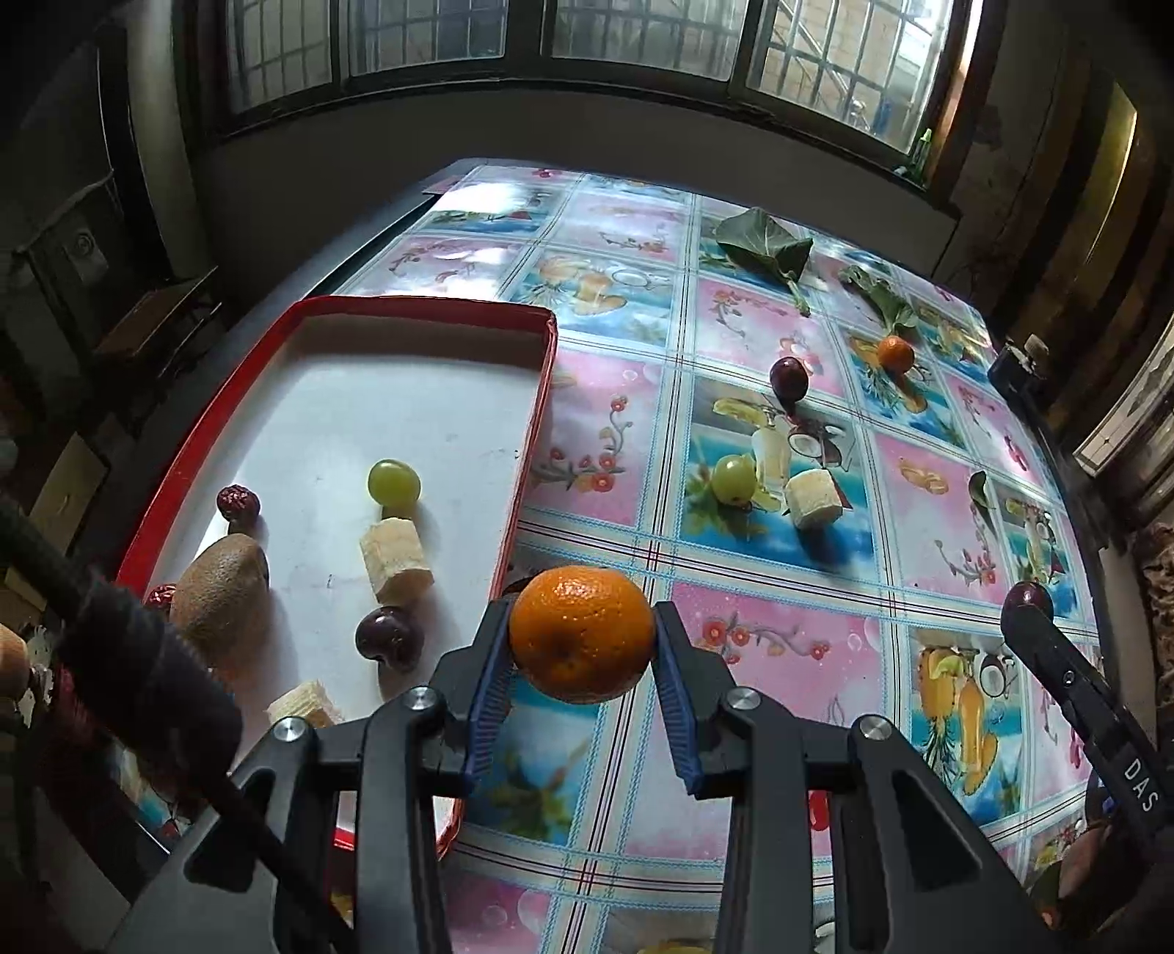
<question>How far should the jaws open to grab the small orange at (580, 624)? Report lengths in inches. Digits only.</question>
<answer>1.4</answer>
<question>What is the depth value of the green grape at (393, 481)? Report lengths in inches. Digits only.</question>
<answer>7.7</answer>
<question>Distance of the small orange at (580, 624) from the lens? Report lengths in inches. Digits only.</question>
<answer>3.9</answer>
